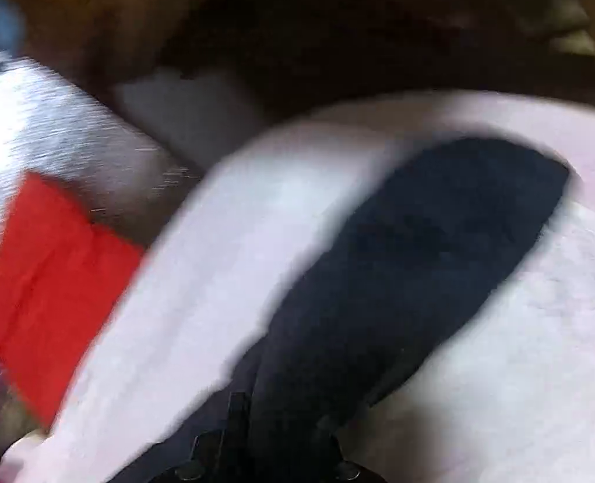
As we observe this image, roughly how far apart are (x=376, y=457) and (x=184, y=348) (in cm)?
18.6

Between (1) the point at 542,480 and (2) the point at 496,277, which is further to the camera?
(2) the point at 496,277

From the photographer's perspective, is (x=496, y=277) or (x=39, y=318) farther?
(x=39, y=318)

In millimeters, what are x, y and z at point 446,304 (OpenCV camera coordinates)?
(58, 22, 128)

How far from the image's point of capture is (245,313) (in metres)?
0.230

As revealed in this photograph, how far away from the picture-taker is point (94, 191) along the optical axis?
0.664 meters

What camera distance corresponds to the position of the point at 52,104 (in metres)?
0.566

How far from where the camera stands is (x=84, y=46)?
38.6 cm

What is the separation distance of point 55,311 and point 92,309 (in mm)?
83

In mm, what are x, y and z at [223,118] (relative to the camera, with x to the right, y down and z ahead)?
(-162, -290, 779)

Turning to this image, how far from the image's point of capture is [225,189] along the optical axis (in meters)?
0.381

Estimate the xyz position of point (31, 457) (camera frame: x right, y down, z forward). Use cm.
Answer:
(-43.8, 33.8, 38.3)

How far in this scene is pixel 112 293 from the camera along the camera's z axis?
505 mm

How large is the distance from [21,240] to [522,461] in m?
0.751

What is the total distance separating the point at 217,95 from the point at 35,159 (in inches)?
16.58

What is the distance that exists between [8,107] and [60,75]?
12.7 cm

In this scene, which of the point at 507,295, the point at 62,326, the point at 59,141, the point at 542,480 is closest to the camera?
the point at 542,480

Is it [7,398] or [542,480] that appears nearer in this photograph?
[542,480]

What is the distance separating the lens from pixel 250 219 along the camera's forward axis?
0.300 metres

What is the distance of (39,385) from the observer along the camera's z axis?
0.471 meters

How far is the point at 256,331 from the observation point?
0.213 metres

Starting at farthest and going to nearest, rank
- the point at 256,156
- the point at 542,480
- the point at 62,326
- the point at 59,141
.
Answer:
the point at 59,141
the point at 62,326
the point at 256,156
the point at 542,480

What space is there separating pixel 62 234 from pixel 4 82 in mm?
370
